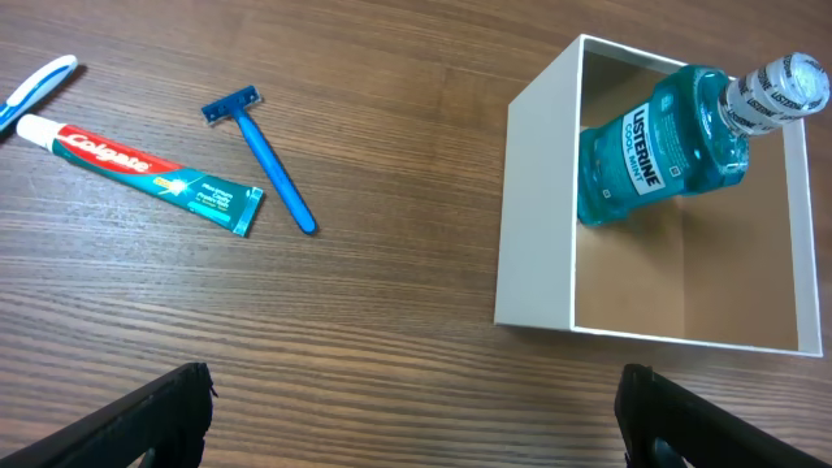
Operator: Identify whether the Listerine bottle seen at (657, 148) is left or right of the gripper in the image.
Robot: The Listerine bottle seen at (657, 148)? right.
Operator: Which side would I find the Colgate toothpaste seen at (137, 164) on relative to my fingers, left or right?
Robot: My answer: left.
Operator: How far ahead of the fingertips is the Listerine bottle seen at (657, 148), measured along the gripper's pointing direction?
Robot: Roughly 7.2 inches.
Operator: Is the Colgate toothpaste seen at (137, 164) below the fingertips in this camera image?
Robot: No.
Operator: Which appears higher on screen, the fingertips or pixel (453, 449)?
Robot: The fingertips are higher in the camera image.
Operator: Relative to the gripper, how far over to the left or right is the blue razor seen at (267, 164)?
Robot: 4.1 inches to the left or so.
